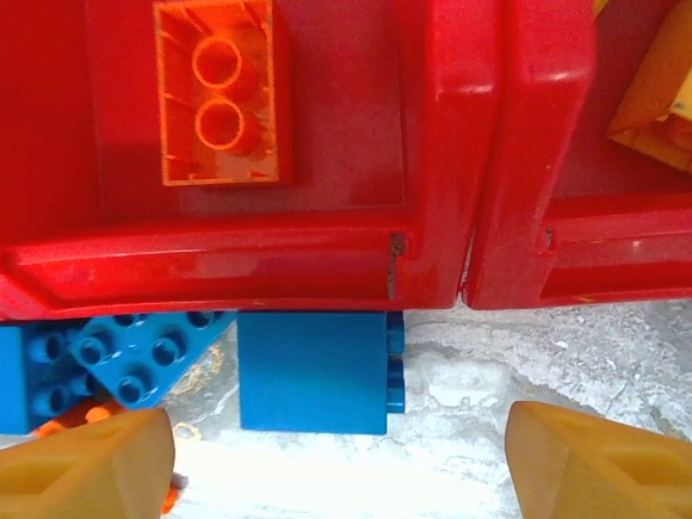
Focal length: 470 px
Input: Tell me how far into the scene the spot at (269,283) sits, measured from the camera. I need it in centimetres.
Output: about 11.1 cm
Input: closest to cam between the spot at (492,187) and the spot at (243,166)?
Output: the spot at (492,187)
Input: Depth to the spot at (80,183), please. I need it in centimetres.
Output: about 14.0 cm
